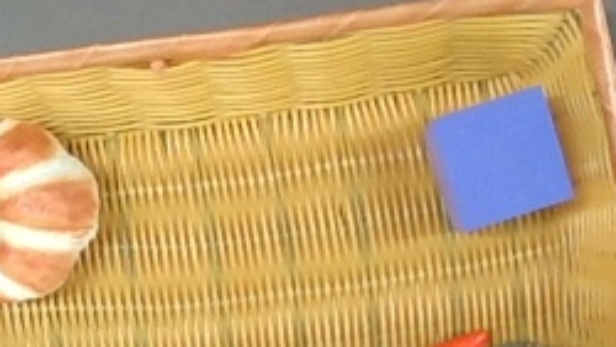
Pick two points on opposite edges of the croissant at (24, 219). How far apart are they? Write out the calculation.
Physical size ≈ 9.5 cm
Edges: (14, 120), (32, 296)
Apparent size = √((32 - 14)² + (296 - 120)²) = 177 px
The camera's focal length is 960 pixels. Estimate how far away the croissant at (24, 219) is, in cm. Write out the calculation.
Depth = focal length × physical size / apparent size = 960 × 9.5 / 177 = 51.5 cm
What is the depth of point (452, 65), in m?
0.529
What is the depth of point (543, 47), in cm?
51.8
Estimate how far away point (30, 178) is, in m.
0.501
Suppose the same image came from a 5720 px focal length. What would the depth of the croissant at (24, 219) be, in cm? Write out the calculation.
Depth = focal length × physical size / apparent size = 5720 × 9.5 / 177 = 307.0 cm
